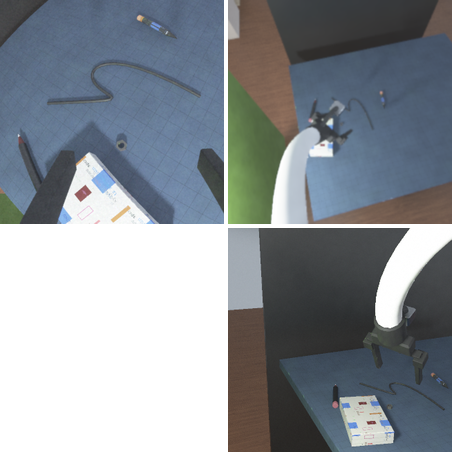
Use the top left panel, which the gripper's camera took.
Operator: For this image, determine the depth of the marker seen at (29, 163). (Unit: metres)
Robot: Close to 0.243 metres.
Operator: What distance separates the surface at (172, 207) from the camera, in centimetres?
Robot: It's about 19.9 centimetres away.
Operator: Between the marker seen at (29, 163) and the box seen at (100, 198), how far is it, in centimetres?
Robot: It's about 12.1 centimetres.
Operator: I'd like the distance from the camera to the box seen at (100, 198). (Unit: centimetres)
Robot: Around 19.4 centimetres.
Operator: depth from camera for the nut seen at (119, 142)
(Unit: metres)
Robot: 0.238 metres from the camera.
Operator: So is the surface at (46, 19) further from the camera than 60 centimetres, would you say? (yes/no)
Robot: no
